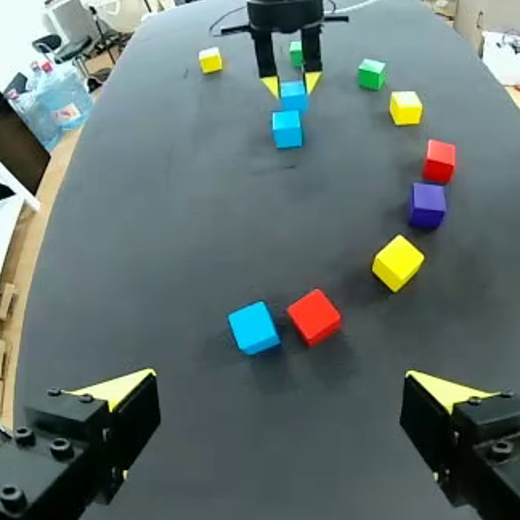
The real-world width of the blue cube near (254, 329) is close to three centimetres.
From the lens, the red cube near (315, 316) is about twenty-five centimetres away.
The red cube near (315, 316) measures three centimetres across.
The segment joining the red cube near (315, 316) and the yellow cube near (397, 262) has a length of eight centimetres.
